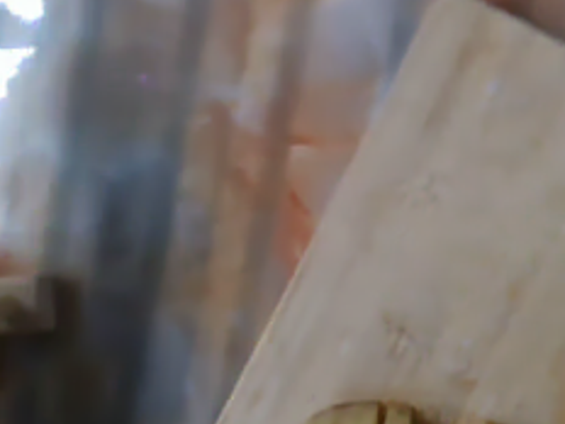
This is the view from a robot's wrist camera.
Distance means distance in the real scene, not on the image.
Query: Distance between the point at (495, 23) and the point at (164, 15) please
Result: approx 0.128 metres
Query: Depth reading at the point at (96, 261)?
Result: Roughly 0.438 metres.
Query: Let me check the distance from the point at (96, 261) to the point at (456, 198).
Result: Straight line: 0.146 metres.
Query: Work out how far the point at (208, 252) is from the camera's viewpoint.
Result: The point at (208, 252) sits about 0.426 metres away.
